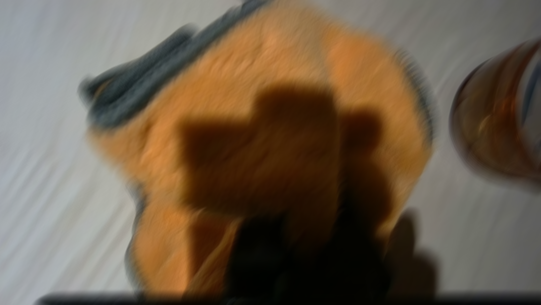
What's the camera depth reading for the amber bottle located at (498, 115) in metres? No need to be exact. 0.12
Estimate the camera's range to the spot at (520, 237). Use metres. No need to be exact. 0.15
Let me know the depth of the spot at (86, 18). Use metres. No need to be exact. 0.15
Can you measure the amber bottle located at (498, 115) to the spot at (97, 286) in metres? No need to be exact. 0.22
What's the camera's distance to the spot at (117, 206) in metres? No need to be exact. 0.15
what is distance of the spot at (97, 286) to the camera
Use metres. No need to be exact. 0.15
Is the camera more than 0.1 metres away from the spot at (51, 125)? Yep.
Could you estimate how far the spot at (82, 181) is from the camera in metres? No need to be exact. 0.15
